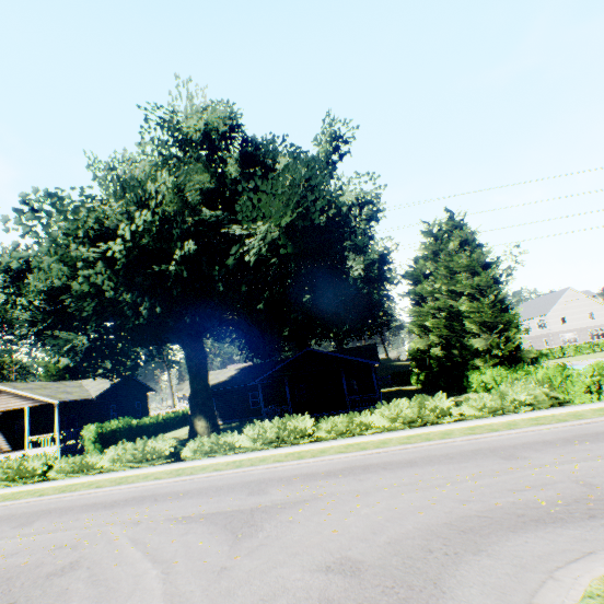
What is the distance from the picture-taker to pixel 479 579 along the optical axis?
17.2 ft

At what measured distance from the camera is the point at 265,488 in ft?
36.9

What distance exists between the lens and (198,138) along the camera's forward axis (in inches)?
927

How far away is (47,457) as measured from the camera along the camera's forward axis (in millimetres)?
18154

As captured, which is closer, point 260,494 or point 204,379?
point 260,494

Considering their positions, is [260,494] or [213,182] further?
[213,182]

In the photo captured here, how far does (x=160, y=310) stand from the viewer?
16.6 meters

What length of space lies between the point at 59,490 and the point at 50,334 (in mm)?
8444

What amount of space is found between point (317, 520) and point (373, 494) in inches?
78.5

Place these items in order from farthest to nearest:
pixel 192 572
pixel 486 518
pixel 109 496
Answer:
pixel 109 496 > pixel 486 518 > pixel 192 572

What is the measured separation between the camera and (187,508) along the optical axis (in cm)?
1034

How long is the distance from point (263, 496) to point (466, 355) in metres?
24.9

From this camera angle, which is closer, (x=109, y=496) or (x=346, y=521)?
(x=346, y=521)

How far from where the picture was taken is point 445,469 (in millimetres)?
10585

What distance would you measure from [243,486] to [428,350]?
118ft

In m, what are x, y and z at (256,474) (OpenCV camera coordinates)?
(-1.80, 6.73, 13.28)

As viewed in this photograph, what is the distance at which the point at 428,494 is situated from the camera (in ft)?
29.0

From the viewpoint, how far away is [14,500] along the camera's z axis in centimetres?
1418

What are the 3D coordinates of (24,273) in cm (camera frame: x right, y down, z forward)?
(-1623, -168, 1971)

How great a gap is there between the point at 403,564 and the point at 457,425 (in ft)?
39.8

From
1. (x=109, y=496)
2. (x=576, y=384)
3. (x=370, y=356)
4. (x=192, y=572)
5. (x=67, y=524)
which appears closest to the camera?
(x=192, y=572)

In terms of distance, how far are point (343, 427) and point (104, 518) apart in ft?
35.4

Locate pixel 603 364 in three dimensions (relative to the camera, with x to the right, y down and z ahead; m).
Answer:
(14.55, 3.09, 17.64)
